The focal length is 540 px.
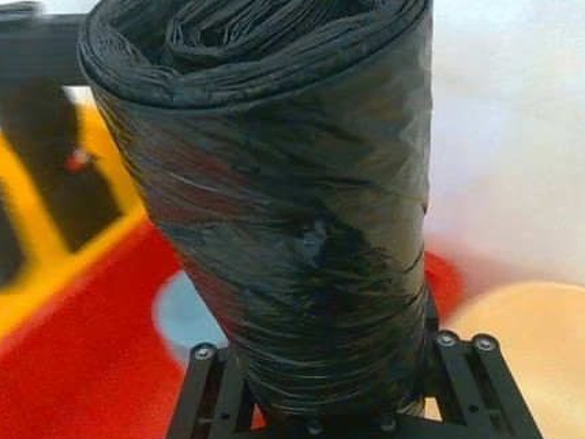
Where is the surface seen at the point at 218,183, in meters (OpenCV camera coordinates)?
(-0.010, -0.005, 0.070)

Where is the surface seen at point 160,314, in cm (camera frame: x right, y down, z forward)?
(-6.0, 4.3, 25.0)

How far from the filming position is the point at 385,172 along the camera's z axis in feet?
0.245

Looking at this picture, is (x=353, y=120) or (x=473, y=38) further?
(x=473, y=38)

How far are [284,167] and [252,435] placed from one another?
0.228 ft

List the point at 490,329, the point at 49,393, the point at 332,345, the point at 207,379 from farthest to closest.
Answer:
the point at 49,393 → the point at 490,329 → the point at 207,379 → the point at 332,345

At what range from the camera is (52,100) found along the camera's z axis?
1.005 feet

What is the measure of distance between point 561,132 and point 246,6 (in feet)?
0.499

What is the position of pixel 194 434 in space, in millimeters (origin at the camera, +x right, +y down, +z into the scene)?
(-22, 49, 125)

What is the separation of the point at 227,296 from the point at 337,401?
3.7 cm

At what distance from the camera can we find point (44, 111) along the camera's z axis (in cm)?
30.8

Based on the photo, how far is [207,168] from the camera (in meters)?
0.068

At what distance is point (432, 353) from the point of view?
0.144 metres

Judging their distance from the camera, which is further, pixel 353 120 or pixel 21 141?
pixel 21 141

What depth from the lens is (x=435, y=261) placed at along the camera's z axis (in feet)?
0.903

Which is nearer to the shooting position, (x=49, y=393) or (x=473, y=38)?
(x=473, y=38)

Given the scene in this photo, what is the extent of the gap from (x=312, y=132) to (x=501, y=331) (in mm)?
228

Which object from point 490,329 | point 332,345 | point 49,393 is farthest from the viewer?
point 49,393

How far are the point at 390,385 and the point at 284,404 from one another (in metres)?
0.023

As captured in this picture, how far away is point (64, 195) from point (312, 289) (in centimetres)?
31.3

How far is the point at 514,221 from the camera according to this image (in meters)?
0.242

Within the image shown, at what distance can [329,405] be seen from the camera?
0.113 m

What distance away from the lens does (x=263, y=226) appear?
76 mm
